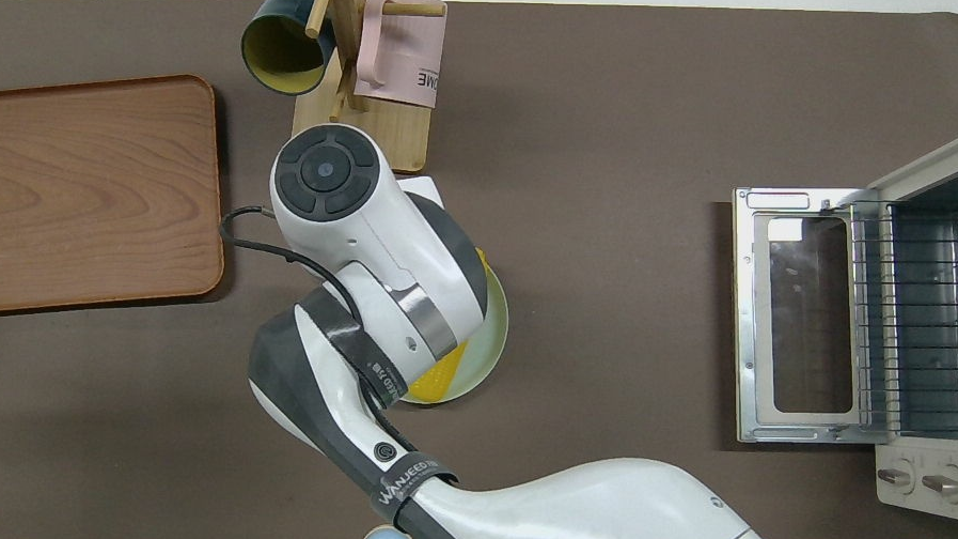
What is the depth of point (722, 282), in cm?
84.5
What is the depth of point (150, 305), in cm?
85.2
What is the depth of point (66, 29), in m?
0.88
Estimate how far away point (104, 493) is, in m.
0.83
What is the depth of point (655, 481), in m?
0.41
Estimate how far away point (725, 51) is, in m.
0.89
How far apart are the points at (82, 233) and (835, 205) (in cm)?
86.5
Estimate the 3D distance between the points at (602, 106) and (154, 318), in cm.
58.8
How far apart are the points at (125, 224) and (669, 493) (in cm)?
69.1
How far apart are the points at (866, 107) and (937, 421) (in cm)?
37.9
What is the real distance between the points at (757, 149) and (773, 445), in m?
0.35
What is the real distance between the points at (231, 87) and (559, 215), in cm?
42.3
